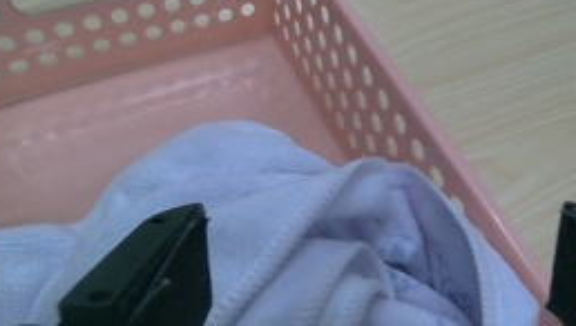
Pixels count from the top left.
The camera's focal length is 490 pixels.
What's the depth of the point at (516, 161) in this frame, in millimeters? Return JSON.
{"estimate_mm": 283}

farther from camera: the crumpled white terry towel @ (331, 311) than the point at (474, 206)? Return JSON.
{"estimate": false}

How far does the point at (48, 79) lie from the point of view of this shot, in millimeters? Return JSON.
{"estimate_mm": 304}

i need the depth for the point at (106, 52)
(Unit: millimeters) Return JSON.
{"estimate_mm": 306}

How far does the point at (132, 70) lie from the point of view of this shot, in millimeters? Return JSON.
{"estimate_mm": 319}

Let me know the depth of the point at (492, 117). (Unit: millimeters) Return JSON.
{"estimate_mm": 302}

